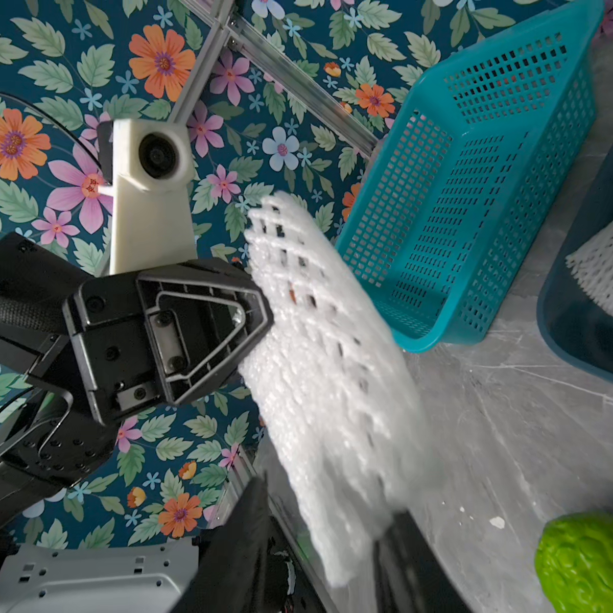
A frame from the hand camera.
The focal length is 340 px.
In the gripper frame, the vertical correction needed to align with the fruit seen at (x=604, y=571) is 14 centimeters down.
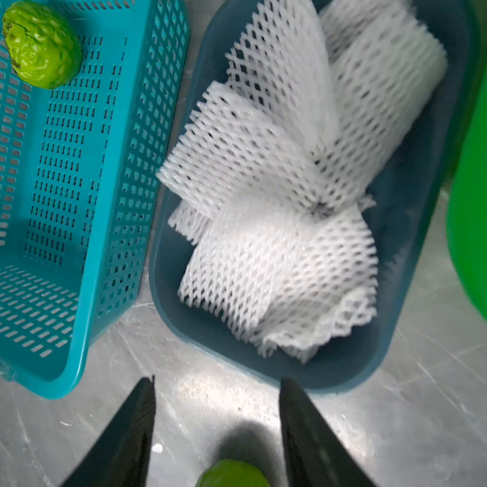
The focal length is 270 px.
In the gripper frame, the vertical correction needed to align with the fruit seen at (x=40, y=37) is 13 centimeters up.
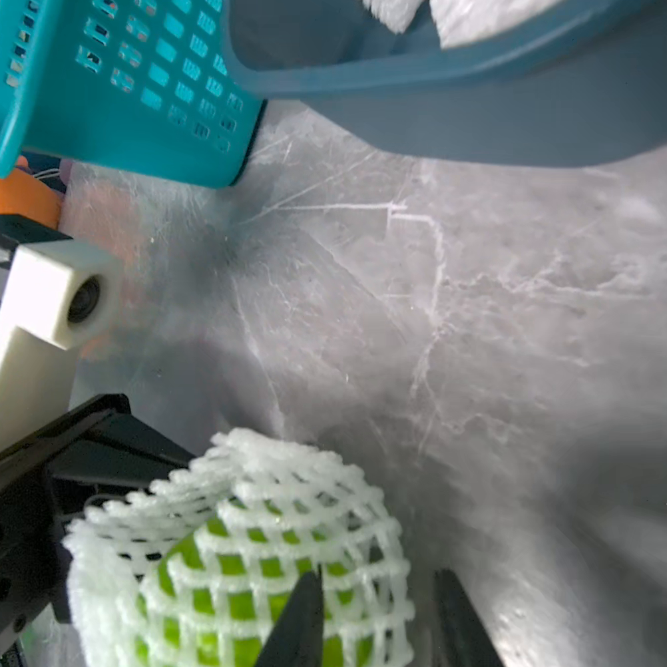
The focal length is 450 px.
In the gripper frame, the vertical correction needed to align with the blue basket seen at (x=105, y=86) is 9 centimeters up.
